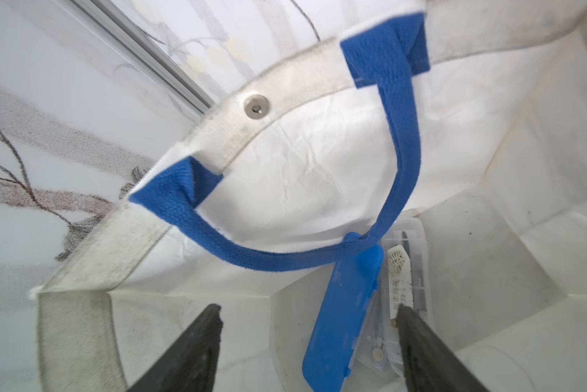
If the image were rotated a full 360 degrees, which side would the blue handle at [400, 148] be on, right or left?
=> Right.
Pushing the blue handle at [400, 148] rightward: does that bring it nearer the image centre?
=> No.
